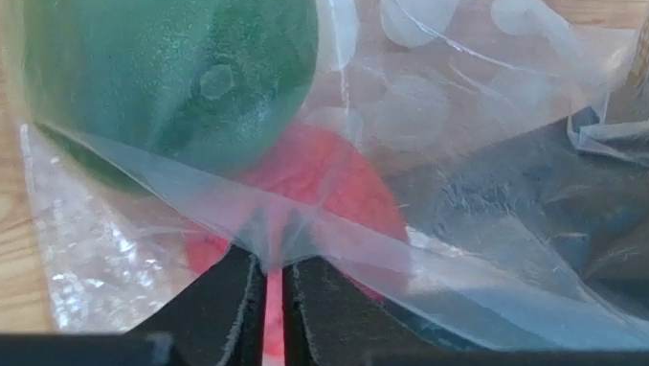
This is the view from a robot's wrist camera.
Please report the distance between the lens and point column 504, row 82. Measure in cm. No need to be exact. 24
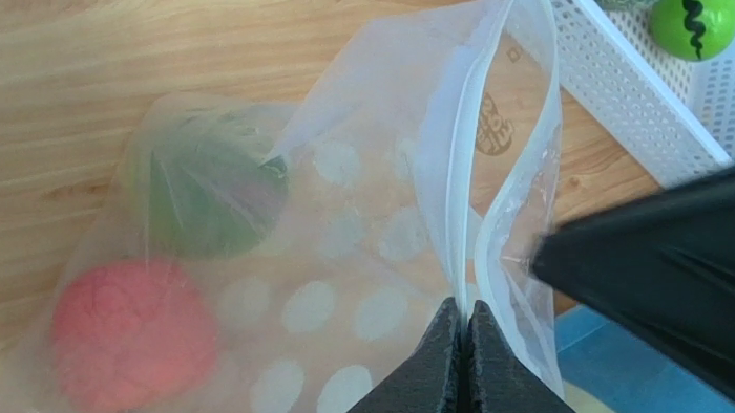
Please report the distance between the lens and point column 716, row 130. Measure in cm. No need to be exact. 64
